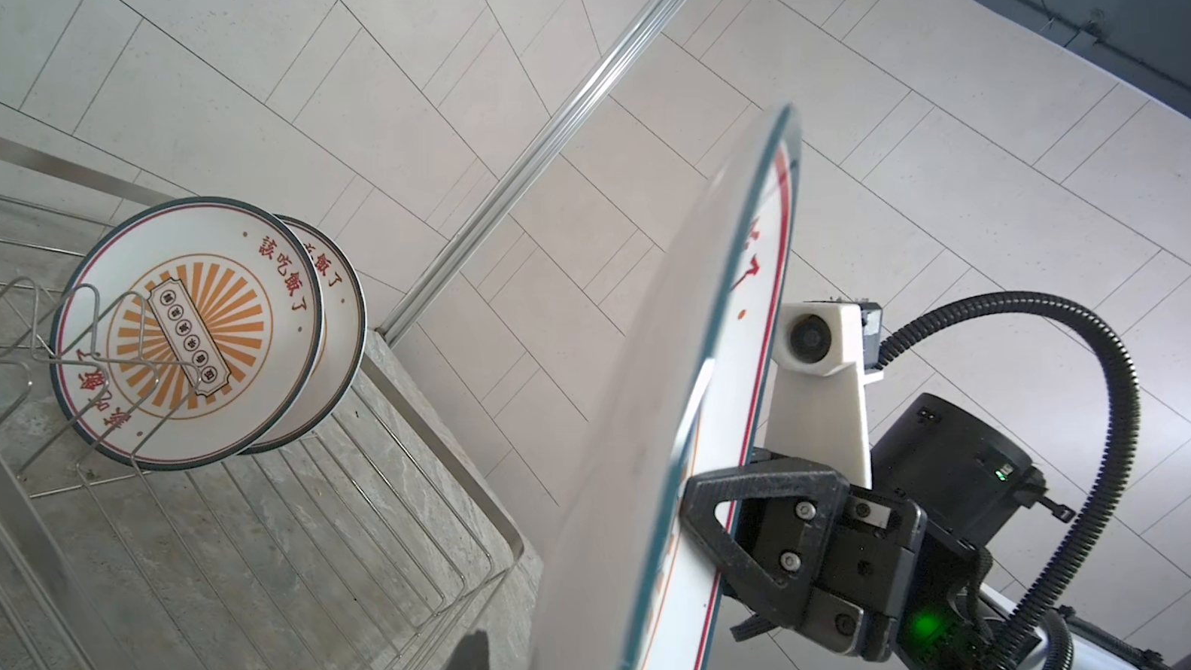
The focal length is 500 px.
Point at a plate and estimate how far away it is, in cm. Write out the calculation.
Location: (197, 281)
Endpoints: (98, 245), (275, 422)
Span in the image = √((275 - 98)² + (422 - 245)²) = 250 px
Real span ≈ 17.8 cm
Depth = focal length × real span / span in the image = 500 × 17.8 / 250 = 35.6 cm
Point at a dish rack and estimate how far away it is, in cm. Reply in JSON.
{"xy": [332, 579], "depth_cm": 41.5}
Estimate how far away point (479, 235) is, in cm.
90.7
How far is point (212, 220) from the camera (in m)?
0.362
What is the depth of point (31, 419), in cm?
32.2
